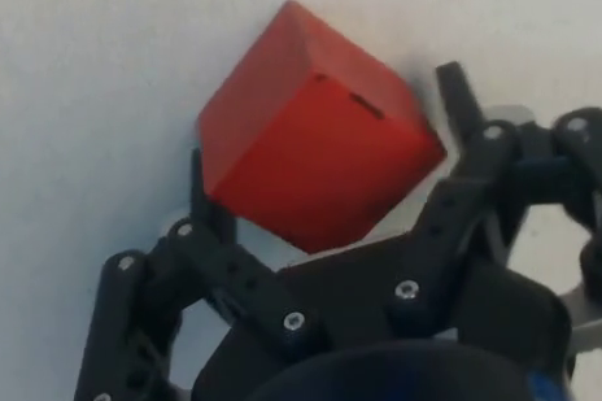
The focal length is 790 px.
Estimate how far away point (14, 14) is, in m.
0.24
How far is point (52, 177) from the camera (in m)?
0.27
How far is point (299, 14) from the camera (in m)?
0.23
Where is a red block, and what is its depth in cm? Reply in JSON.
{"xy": [318, 139], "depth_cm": 20.9}
